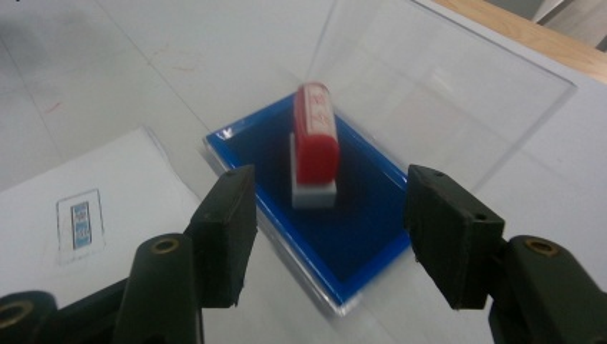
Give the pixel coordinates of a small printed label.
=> (80,224)
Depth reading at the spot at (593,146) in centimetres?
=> 23.1 centimetres
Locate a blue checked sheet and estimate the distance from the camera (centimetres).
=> no blue checked sheet in view
